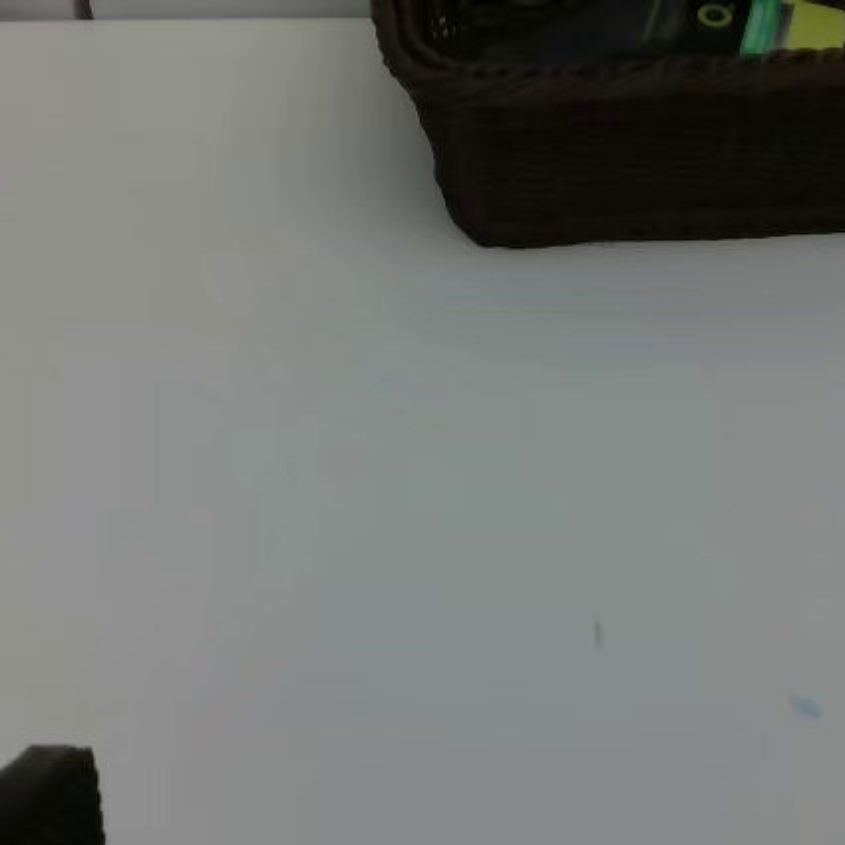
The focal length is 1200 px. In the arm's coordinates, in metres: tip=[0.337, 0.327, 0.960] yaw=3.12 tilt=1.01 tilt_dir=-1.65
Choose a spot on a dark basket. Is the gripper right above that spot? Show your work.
Dark basket: at (702, 160)
Spot straight below the gripper: below the picture
Error right in the picture: about 0.117 m
Error up in the picture: about 0.341 m
Picture right, in the arm's axes = (cos(yaw), sin(yaw)) = (cos(3.12), sin(3.12)) = (-1.000, 0.022)
Picture up, in the arm's axes = (-sin(yaw), cos(yaw)) = (-0.022, -1.000)
Move = error right * picture right + error up * picture up = 0.117 * (-1.000, 0.022) + 0.341 * (-0.022, -1.000) = (-0.125, -0.338) m
Goal = tip + move = (0.337, 0.327) + (-0.125, -0.338) = (0.212, -0.011) m
Distance to move = sqrt((-0.125)^2 + (-0.338)^2) = 0.360 m
Lined up (within 0.02 m)? 0.360 >= 0.02, so no
